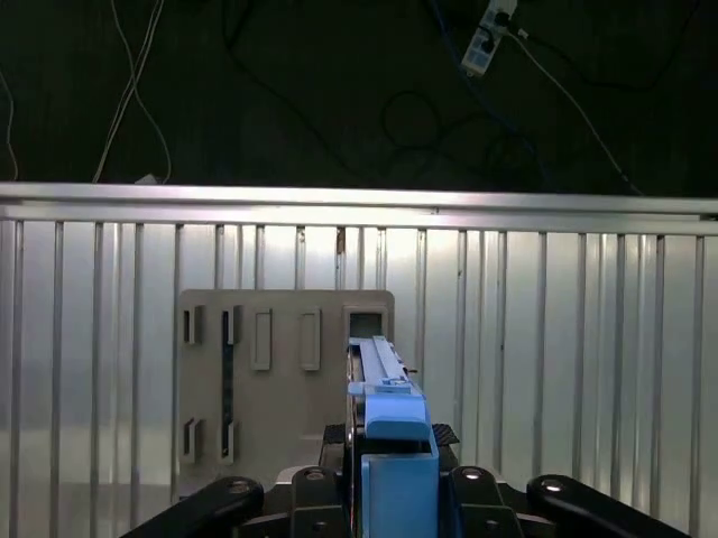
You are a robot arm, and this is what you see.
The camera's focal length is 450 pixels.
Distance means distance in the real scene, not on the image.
pixel (269, 141) to pixel (221, 37) dist: 333 millimetres
spatial distance pixel (491, 433) to pixel (548, 335): 111 millimetres
depth of pixel (548, 335): 437 millimetres
camera depth of pixel (664, 425): 437 millimetres
range to pixel (183, 295): 429 millimetres
shallower of pixel (269, 141) and pixel (491, 433): Pixel (491, 433)
depth at pixel (487, 57): 1254 millimetres
